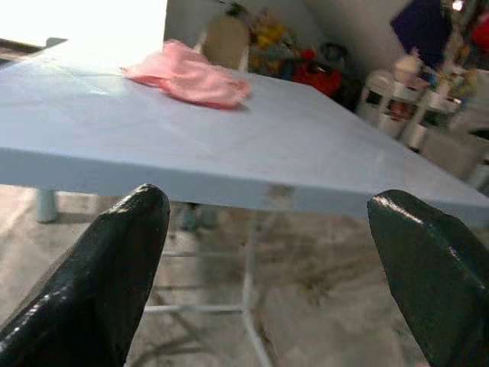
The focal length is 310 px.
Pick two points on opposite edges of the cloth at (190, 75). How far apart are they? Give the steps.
Physical size ≈ 20.5 cm
Edge pixels: (147, 57), (245, 98)
Size in the image = √((245 − 147)² + (98 − 57)²) = 106 px
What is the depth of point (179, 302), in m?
1.058
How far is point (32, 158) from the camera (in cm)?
26.6
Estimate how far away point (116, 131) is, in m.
0.337
